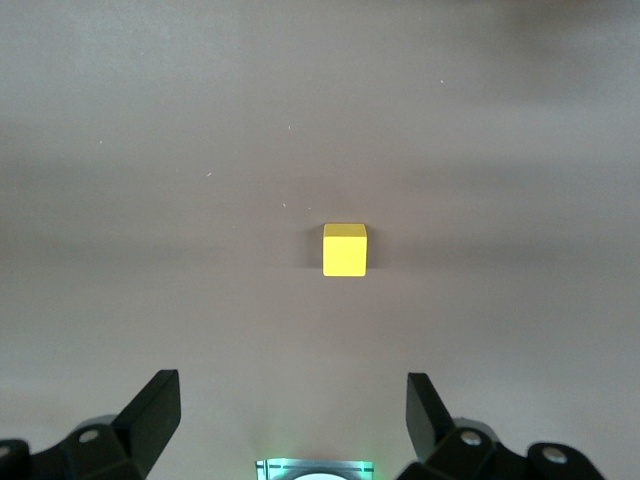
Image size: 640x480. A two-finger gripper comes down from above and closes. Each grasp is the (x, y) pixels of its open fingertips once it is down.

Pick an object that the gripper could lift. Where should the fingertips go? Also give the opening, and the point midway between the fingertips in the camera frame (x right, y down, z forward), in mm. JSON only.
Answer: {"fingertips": [[316, 246], [373, 247]], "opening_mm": 68, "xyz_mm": [27, 6, 467]}

